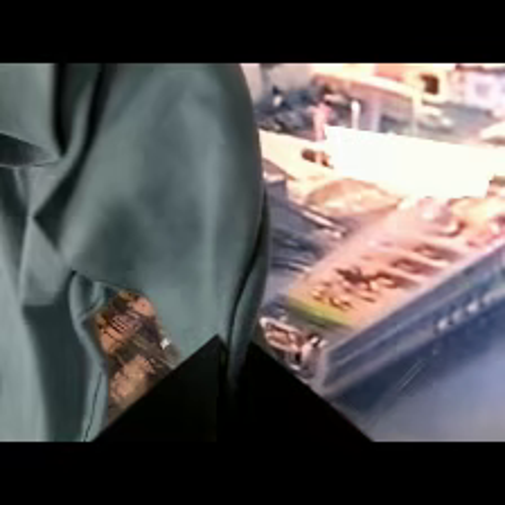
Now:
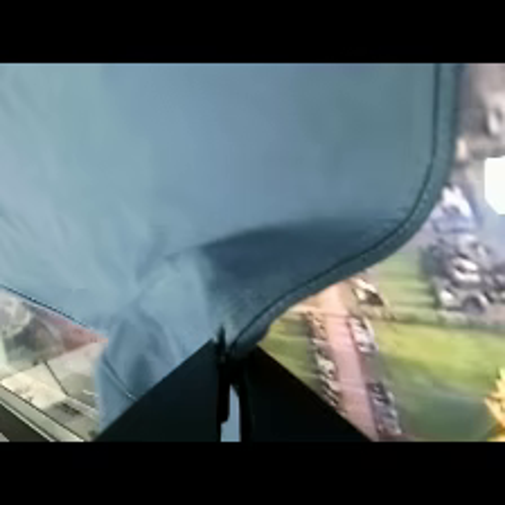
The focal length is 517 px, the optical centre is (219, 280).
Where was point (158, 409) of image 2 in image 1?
on the gripper
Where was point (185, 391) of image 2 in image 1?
on the gripper
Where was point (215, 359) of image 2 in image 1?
on the gripper
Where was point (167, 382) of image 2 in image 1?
on the gripper
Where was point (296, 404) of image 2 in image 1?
on the gripper
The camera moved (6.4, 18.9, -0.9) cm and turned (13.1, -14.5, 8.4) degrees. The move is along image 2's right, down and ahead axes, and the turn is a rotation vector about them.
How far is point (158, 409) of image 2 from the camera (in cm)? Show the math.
Same point in image 1: it moves with the camera, so can't triangulate
Depth ≈ 11.1 cm
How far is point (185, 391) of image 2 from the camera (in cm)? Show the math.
Same point in image 1: it moves with the camera, so can't triangulate
Depth ≈ 12.1 cm
